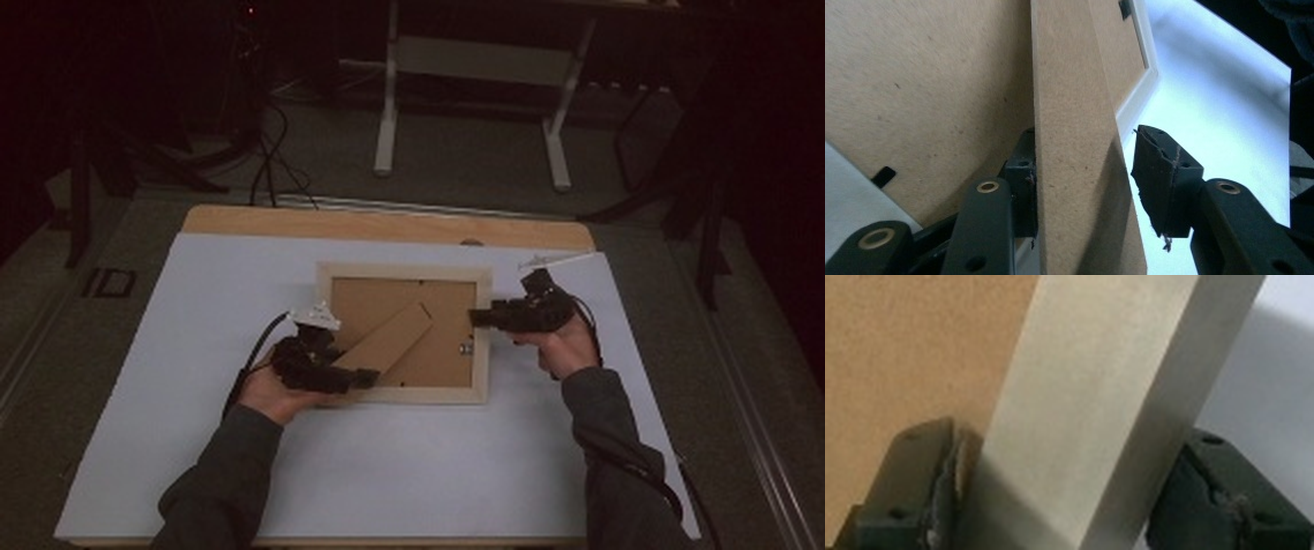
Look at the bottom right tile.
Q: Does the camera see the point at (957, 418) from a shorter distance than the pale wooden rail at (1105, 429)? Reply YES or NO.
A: NO
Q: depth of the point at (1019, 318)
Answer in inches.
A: Looks like 3.8in.
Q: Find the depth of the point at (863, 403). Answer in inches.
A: 5.5in or so.
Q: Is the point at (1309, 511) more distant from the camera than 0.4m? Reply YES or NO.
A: NO
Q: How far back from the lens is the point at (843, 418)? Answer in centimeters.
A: Roughly 14.8cm.
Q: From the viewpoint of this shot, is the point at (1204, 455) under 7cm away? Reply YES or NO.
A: NO
